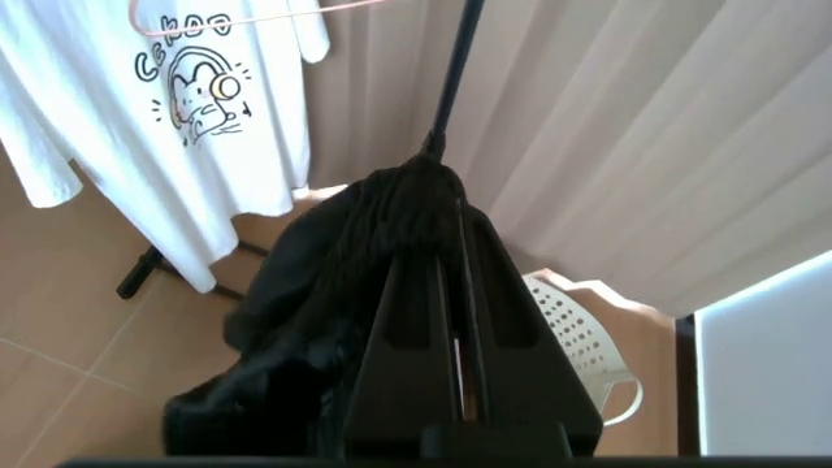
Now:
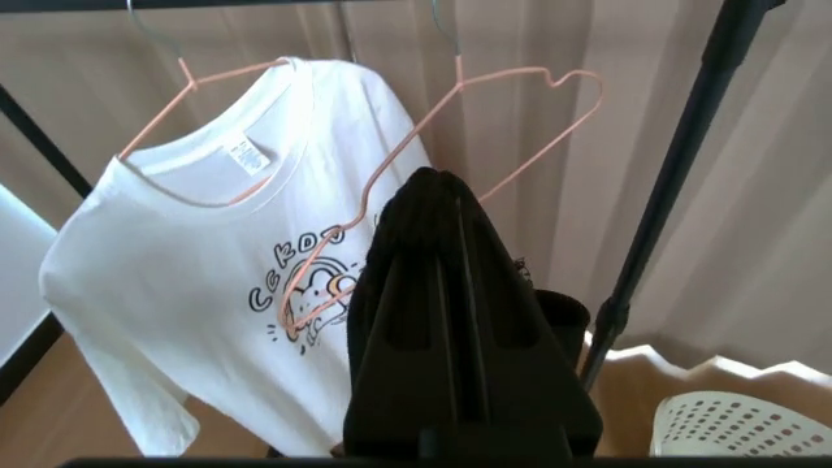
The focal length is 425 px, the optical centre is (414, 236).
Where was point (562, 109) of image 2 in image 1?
out of view
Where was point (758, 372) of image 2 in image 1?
[572, 285]
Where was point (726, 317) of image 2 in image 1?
[559, 228]
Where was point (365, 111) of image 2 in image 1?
out of view
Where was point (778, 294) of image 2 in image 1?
[598, 212]
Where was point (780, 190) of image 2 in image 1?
[613, 115]
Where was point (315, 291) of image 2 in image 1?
[198, 89]
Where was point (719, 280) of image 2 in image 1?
[559, 191]
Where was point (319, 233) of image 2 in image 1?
[205, 18]
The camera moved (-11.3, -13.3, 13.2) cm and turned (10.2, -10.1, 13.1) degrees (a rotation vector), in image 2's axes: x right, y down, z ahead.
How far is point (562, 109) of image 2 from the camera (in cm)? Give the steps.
Match in image 1: out of view, so can't triangulate
Depth ≈ 75.1 cm
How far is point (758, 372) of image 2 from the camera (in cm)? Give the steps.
Match in image 1: (572, 285)
Lens distortion: small
With the camera's turn undone = (572, 285) rotated by (-10.2, 10.1, -13.1) degrees = (688, 320)
Parallax in x = 688 - 758 = -70 px
Pixels from centre = 688 - 414 = 274 px
Depth = (focal length · move right - pixels from centre · move ahead) / parallax = (425 · (-11.3) - 274 · 13.2) / (-70) = (-4802.5 - 3616.8) / (-70) = -8419.3 / (-70) = 120.3 cm
